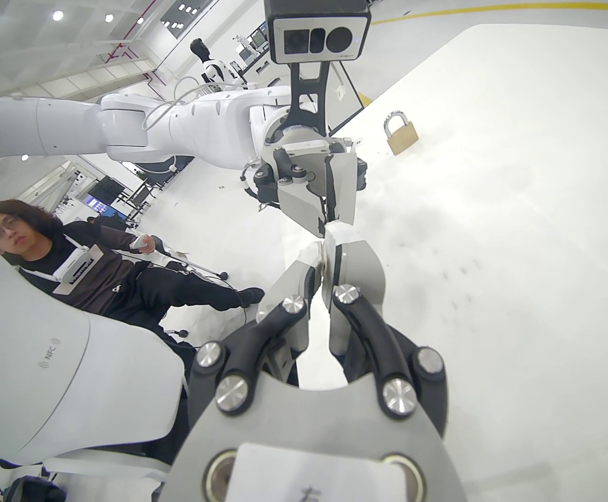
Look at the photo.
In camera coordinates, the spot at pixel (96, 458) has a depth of 10.7 in.
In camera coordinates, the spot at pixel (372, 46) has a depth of 121.2 in.
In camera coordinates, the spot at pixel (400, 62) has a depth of 87.8 in.
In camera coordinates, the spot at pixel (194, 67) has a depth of 188.3 in.
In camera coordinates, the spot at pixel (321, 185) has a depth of 7.3 in.
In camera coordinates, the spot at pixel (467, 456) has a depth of 5.7 in.
